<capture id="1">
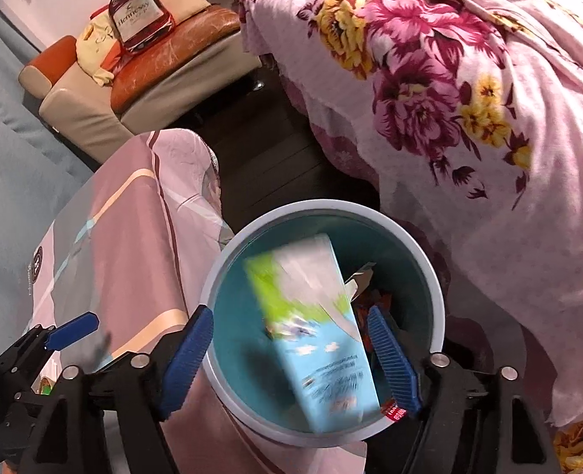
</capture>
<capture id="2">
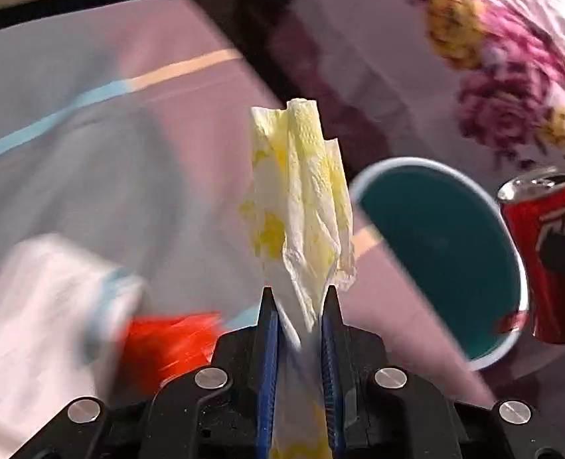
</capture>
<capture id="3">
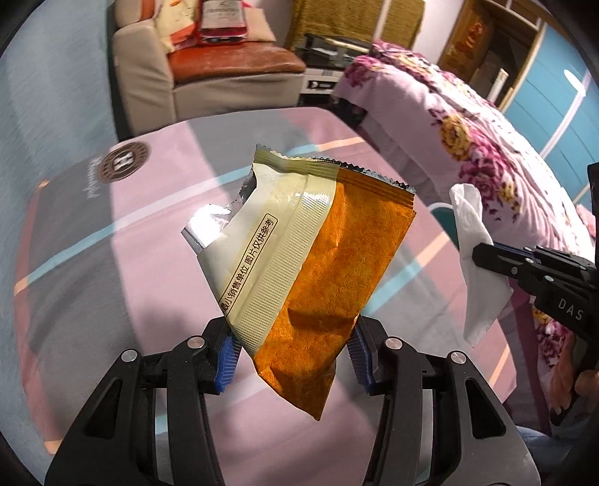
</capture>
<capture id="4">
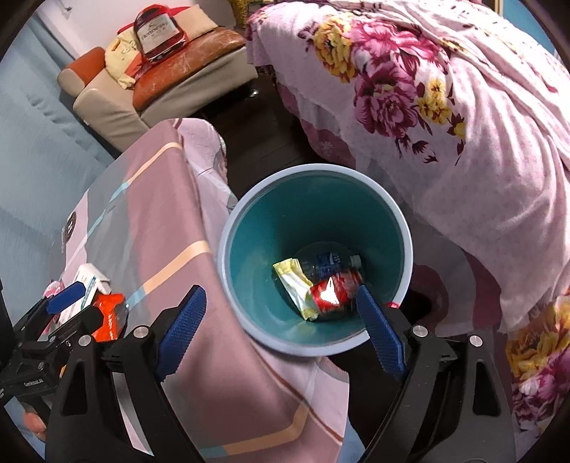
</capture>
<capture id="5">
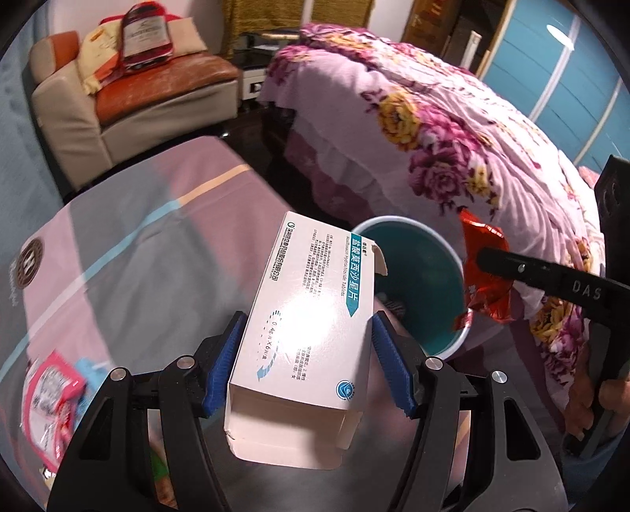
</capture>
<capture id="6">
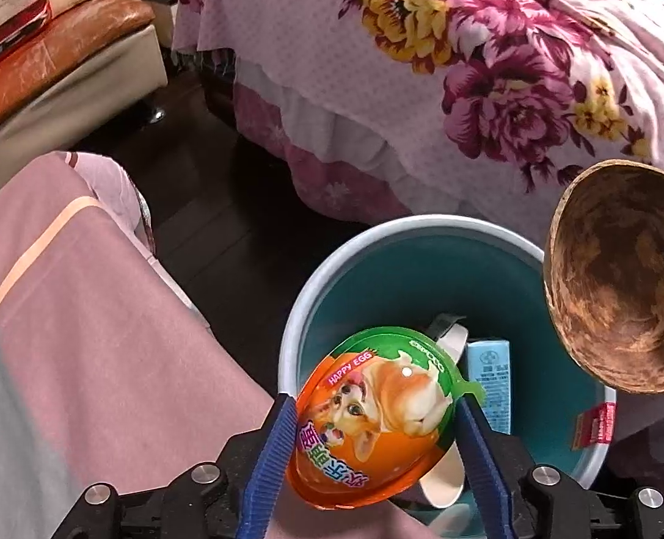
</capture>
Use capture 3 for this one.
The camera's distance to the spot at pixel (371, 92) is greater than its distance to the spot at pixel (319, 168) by 19.2 in.
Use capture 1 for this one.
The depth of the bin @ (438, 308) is 7.4 in.
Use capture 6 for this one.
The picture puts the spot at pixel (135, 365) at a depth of 6.3 in.
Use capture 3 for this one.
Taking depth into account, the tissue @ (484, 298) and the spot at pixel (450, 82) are 47.2 in apart.
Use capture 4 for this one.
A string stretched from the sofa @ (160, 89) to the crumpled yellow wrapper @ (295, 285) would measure 42.0 in.
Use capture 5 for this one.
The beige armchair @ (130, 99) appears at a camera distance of 23.6 in.
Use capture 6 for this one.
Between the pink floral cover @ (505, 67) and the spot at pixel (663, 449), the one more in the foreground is the pink floral cover @ (505, 67).
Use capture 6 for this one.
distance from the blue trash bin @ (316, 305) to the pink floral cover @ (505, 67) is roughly 9.5 in
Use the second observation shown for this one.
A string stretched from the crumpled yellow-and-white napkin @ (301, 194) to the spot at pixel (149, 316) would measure 6.1 in.
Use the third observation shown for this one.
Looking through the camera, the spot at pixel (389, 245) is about 3.5 in away.
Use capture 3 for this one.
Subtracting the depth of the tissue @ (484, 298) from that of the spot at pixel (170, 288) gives 2.1 in.
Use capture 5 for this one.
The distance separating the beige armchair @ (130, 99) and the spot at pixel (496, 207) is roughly 46.6 in.
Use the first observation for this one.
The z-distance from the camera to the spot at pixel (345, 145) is 19.2 in.
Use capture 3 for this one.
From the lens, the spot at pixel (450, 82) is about 28.1 in away.
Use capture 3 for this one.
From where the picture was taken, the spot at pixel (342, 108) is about 28.7 in away.
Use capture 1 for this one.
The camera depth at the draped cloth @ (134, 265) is 9.3 in.
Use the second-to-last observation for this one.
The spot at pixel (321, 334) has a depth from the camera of 4.1 in.
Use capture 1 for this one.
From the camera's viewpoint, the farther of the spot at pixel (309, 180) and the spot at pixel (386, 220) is the spot at pixel (309, 180).
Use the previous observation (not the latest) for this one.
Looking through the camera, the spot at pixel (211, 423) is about 6.1 in away.
